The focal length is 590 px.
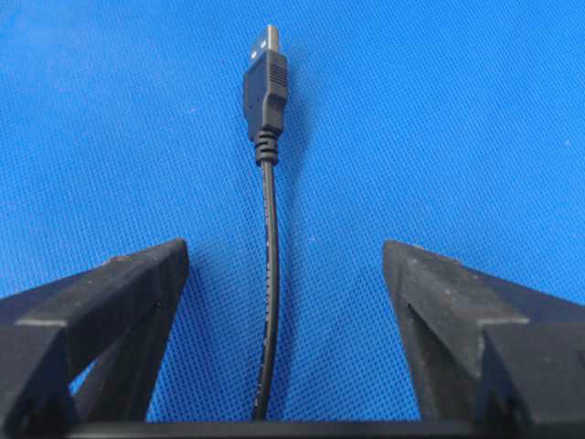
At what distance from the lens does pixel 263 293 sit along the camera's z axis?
0.163 m

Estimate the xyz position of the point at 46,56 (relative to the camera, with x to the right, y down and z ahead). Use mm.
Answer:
(-81, -57, 199)

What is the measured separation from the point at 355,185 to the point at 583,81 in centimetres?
9.1

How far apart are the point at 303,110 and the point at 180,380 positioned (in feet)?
0.301

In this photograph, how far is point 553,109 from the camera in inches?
7.78

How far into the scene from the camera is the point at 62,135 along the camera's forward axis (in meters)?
0.187

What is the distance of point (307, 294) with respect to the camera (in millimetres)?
164

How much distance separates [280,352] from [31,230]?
3.11 inches

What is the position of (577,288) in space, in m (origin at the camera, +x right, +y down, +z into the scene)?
(0.083, 0.017, 0.171)

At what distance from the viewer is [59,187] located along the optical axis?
0.582ft

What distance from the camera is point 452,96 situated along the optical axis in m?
0.199

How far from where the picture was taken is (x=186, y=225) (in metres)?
0.171

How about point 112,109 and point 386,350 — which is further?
point 112,109

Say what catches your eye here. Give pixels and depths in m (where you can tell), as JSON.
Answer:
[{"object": "wire", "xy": [271, 275]}, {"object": "plug", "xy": [266, 87], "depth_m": 0.169}]

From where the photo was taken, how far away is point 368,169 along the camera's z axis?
18.6 cm

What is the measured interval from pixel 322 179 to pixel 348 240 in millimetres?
22

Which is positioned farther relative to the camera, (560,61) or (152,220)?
(560,61)

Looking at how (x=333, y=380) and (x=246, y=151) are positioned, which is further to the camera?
(x=246, y=151)
